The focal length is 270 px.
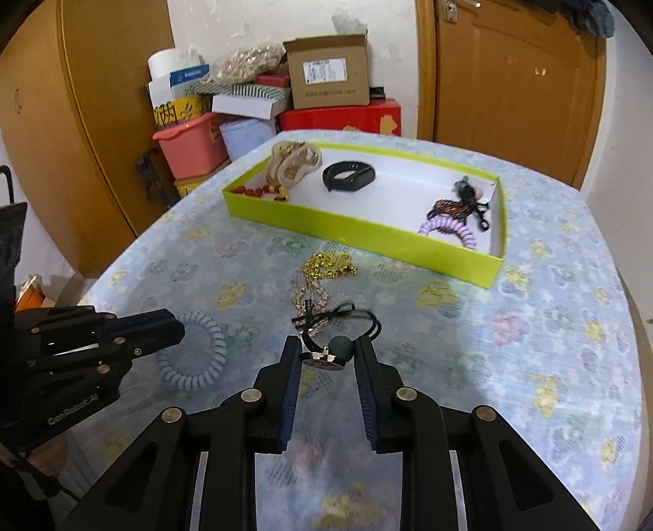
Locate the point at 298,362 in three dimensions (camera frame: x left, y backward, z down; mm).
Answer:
(12, -107, 41)

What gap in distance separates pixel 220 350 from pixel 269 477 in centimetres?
8.7

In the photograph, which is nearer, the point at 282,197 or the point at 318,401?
the point at 318,401

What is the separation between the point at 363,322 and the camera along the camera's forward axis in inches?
6.90

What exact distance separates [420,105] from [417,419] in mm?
1040

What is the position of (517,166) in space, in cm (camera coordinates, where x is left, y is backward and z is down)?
(-31.9, -33.6, -17.0)

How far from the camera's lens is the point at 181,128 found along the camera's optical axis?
680mm

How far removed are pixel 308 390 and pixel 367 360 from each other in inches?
2.59

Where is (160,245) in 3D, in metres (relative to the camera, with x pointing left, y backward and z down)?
(0.197, -0.268, -0.026)

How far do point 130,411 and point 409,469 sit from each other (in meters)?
0.193

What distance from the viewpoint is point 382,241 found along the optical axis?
20.6cm

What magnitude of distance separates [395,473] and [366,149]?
334 mm

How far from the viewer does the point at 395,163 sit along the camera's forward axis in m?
0.305

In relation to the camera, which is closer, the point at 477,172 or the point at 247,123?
the point at 477,172

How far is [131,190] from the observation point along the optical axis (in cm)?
67.8

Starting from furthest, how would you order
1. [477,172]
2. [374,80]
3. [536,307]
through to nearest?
[374,80] > [477,172] > [536,307]

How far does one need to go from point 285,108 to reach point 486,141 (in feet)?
2.531

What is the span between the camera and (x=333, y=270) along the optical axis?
21.1 centimetres

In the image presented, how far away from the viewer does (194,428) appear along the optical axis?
0.204 feet

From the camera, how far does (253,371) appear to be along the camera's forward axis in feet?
0.510

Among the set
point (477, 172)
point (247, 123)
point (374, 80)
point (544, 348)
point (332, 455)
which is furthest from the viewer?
point (374, 80)

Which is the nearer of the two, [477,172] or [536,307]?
[536,307]

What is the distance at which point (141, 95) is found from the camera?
1.986 feet
